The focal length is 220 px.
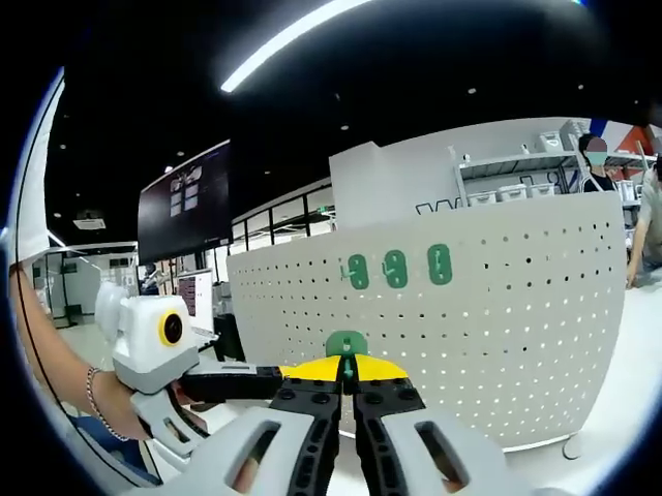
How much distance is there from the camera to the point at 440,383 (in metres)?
0.23

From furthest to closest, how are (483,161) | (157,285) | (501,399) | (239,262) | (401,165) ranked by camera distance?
(157,285)
(401,165)
(483,161)
(239,262)
(501,399)

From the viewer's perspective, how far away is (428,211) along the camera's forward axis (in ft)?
8.14

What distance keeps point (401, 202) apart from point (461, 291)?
102.50 inches

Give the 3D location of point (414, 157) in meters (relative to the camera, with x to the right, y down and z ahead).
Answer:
(0.904, -1.238, 2.527)

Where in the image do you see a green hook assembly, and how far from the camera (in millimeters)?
[347, 344], 125 millimeters

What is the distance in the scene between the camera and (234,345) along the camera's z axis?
2.16 meters

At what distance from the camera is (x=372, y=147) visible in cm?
273.0

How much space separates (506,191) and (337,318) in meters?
2.06

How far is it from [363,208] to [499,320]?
2711mm

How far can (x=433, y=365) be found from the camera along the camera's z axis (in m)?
0.23

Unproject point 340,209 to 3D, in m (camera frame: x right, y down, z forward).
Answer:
(-0.043, -0.611, 2.972)

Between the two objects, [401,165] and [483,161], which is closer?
[483,161]

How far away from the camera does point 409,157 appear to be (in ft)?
8.41

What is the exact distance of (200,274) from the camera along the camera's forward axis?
0.70 metres

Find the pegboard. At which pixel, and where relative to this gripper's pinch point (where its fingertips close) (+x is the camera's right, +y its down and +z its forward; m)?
[497, 341], offset (0.162, 0.045, 0.062)

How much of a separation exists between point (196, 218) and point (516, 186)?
2312 millimetres

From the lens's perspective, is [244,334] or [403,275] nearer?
[403,275]

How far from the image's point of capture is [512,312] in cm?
18.1
